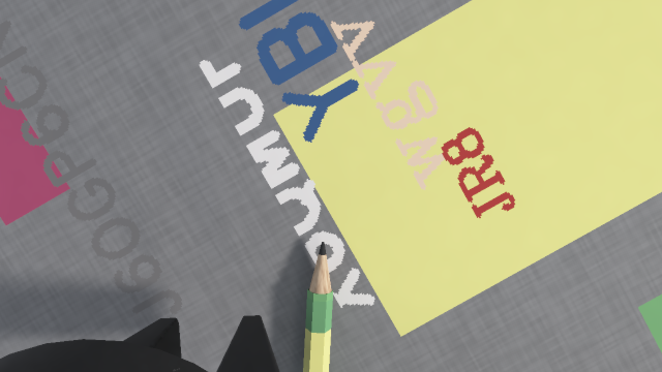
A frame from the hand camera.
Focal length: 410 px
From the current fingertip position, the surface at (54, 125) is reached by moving six centimetres left, seven centimetres up and two centimetres forward.
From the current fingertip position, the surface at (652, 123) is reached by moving sixteen centimetres right, seven centimetres up and two centimetres forward.
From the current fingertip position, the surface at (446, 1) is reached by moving eight centimetres right, eleven centimetres up and three centimetres forward.
